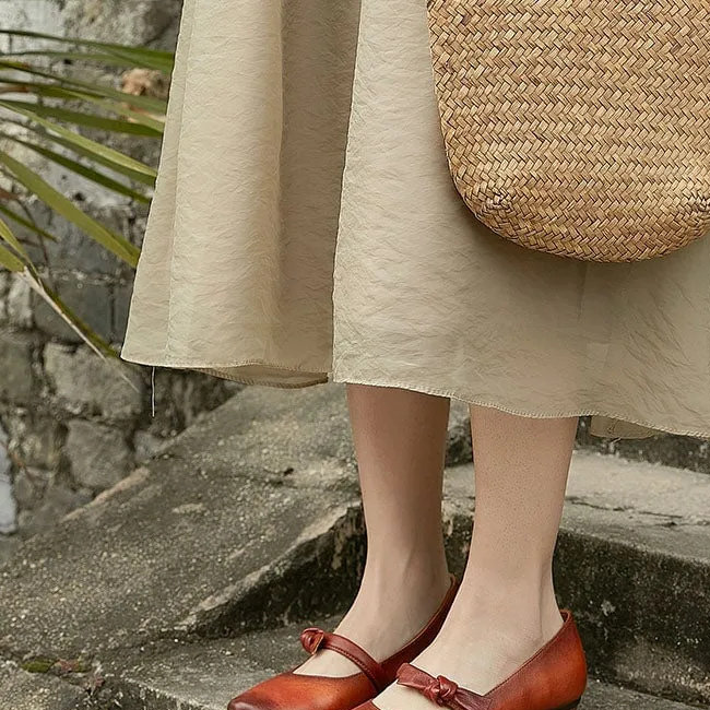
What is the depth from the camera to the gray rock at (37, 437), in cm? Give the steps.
Opposite edges: (38, 406), (38, 470)
Real span across the line of sight ≈ 16.2 cm
Span in the image = 470 - 406 = 64 px
Focal length ≈ 1220 px
Depth = focal length · real span / span in the image = 1220 · 16.2 / 64 = 308.8 cm
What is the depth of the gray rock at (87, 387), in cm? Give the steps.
Opposite edges: (44, 372), (142, 394)
Real span across the line of sight ≈ 24.7 cm
Span in the image = √((142 - 44)² + (394 - 372)²) = 100 px
Depth = focal length · real span / span in the image = 1220 · 24.7 / 100 = 301.3 cm
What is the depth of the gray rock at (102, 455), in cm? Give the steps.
Opposite edges: (97, 423), (97, 492)
Real span across the line of sight ≈ 17.0 cm
Span in the image = 492 - 423 = 69 px
Depth = focal length · real span / span in the image = 1220 · 17.0 / 69 = 300.6 cm
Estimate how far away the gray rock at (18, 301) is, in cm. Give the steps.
Opposite edges: (16, 276), (16, 326)
Real span across the line of sight ≈ 12.8 cm
Span in the image = 326 - 276 = 50 px
Depth = focal length · real span / span in the image = 1220 · 12.8 / 50 = 312.3 cm
